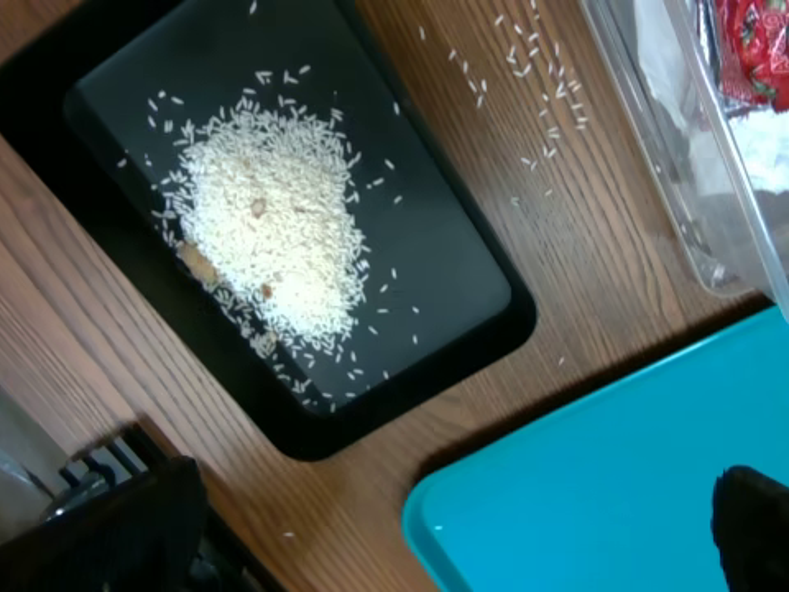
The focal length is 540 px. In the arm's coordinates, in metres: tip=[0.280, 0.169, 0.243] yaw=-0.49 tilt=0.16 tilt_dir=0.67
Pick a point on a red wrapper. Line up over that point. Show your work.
Red wrapper: at (765, 60)
Where the gripper would land: (436, 228)
Gap right in the image ≈ 0.170 m
Gap up in the image ≈ 0.095 m
Image right, in the arm's axes = (cos(yaw), sin(yaw)) = (cos(-0.49), sin(-0.49)) = (0.882, -0.471)
Image up, in the arm's axes = (-sin(yaw), cos(yaw)) = (0.471, 0.882)
Move = gap right × image right + gap up × image up = 0.170 × (0.882, -0.471) + 0.095 × (0.471, 0.882) = (0.195, 0.004) m
Target = tip + move = (0.280, 0.169) + (0.195, 0.004) = (0.475, 0.173) m
Length of the move = √(0.195² + 0.004²) = 0.195 m
Lined up before the move (within 0.02 m)? 0.195 ≥ 0.02, so no
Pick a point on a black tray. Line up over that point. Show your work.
Black tray: at (71, 89)
Where the gripper would land: (436, 228)
Gap right in the image ≈ -0.205 m
Gap up in the image ≈ 0.080 m
Image right, in the arm's axes = (cos(yaw), sin(yaw)) = (cos(-0.49), sin(-0.49)) = (0.882, -0.471)
Image up, in the arm's axes = (-sin(yaw), cos(yaw)) = (0.471, 0.882)
Move = gap right × image right + gap up × image up = -0.205 × (0.882, -0.471) + 0.080 × (0.471, 0.882) = (-0.143, 0.167) m
Target = tip + move = (0.280, 0.169) + (-0.143, 0.167) = (0.137, 0.336) m
Length of the move = √((-0.143)² + 0.167²) = 0.220 m
Lined up before the move (within 0.02 m)? 0.220 ≥ 0.02, so no
